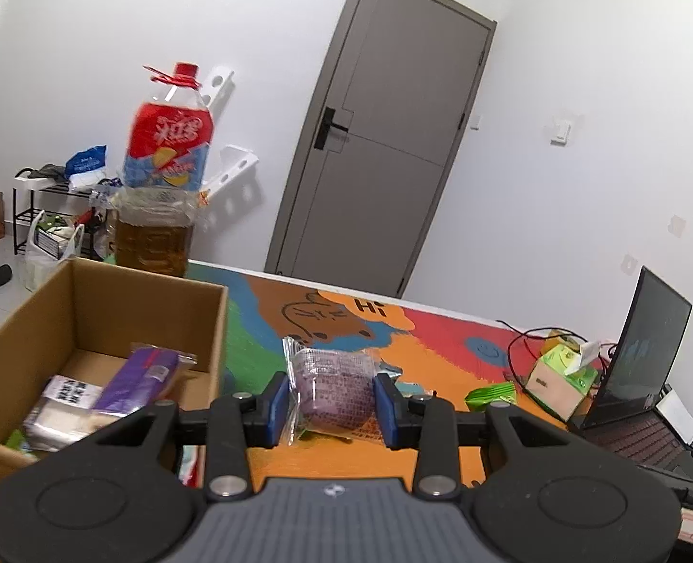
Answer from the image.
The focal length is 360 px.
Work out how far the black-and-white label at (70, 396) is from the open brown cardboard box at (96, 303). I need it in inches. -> 3.9 inches.
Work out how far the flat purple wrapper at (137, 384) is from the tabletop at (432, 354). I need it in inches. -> 15.8 inches.
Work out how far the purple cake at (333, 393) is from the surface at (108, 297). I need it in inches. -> 9.5 inches.
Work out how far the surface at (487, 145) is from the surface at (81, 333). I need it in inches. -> 71.9 inches.
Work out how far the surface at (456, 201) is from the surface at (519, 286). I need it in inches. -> 28.8 inches.
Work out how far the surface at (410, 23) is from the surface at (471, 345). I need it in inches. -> 72.1 inches.
